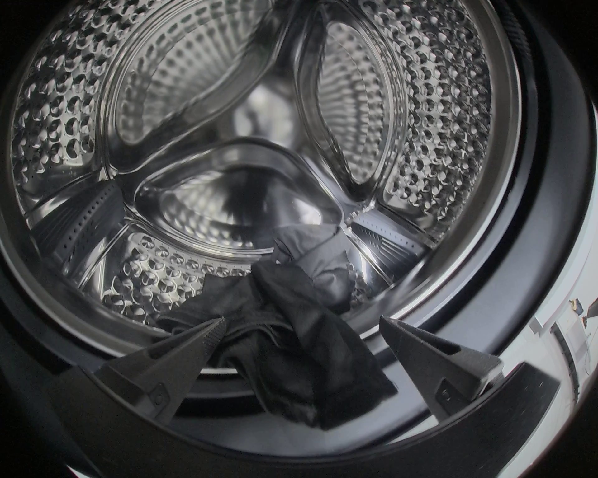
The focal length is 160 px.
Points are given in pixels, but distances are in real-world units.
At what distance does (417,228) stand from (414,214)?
28 mm

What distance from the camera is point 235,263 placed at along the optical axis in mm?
294

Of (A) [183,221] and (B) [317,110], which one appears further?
(A) [183,221]

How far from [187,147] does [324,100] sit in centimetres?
20.4

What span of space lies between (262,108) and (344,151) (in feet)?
0.489

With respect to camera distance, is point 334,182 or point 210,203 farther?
point 334,182

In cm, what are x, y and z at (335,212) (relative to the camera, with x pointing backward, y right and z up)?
(-32.1, 7.6, 5.3)

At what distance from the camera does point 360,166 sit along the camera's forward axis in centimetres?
28.5

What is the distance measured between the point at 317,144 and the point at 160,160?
0.780ft

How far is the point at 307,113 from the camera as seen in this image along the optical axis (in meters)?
0.189

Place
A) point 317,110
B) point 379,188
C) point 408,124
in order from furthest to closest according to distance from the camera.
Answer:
point 379,188 → point 408,124 → point 317,110

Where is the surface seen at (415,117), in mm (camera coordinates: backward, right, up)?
(-203, 208, 215)

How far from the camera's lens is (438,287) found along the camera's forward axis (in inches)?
4.00

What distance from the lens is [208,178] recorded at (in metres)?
0.217

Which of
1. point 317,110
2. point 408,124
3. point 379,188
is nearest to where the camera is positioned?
point 317,110

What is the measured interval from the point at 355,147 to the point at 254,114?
0.176m

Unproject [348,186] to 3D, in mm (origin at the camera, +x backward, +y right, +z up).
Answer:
(-295, 96, 101)

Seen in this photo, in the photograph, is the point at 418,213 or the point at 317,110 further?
the point at 418,213

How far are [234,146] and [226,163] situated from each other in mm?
28

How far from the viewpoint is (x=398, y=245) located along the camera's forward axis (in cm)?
21.3

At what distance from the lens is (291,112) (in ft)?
0.604

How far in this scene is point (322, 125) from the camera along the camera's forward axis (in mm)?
206

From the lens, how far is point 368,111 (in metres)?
0.218
